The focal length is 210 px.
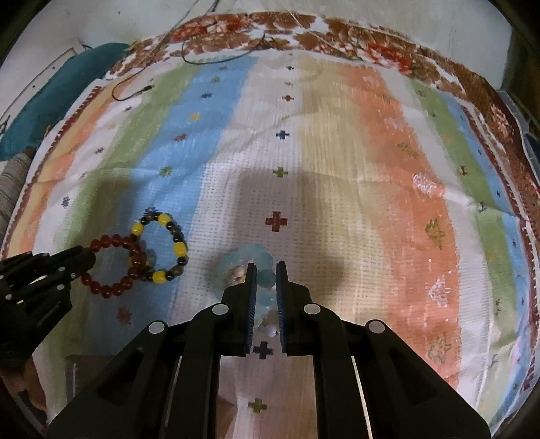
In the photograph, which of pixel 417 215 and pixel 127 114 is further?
pixel 127 114

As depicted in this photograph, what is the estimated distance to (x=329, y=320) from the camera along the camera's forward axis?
0.071m

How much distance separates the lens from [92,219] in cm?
19.9

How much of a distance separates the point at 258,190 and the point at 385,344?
178mm

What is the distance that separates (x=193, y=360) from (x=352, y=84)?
1.474 feet

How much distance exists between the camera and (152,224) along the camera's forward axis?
0.198m

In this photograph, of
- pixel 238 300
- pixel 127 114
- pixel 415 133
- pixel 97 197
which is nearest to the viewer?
pixel 238 300

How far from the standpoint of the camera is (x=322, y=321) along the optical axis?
7.0 cm

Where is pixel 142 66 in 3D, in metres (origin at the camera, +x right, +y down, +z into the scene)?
(-0.401, -0.486, 0.423)

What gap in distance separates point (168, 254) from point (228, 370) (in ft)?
0.399

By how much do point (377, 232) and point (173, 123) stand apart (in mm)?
313

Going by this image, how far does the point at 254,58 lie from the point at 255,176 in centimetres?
37.1

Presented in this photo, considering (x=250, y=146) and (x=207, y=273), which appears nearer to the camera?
(x=207, y=273)

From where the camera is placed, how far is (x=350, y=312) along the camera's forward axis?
0.513 feet

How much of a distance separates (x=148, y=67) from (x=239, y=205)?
0.592 meters

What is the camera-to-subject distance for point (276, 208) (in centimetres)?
19.9

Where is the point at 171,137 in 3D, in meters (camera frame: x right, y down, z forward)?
(-0.140, -0.118, 0.256)

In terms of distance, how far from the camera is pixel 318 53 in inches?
15.59

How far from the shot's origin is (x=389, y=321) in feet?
0.495

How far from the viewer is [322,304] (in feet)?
0.525

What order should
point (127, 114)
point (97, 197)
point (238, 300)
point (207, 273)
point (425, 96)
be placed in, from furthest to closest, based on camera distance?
point (425, 96)
point (127, 114)
point (97, 197)
point (207, 273)
point (238, 300)

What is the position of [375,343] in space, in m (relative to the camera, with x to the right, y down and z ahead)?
(0.037, 0.043, 0.056)
